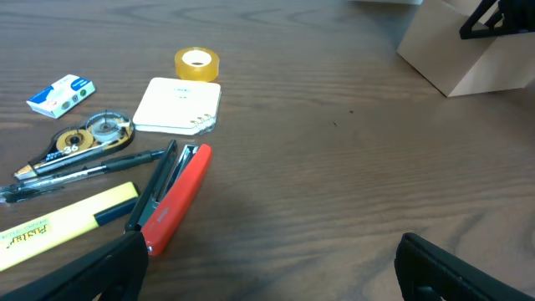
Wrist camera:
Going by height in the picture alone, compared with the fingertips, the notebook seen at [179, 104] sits higher.
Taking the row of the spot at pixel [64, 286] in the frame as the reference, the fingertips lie above it.
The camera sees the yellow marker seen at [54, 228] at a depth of 191 mm.
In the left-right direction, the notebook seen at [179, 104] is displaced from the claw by 96 mm to the left.
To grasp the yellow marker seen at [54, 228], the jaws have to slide left.
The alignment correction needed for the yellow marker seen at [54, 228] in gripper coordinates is 152 mm to the left and 62 mm down.
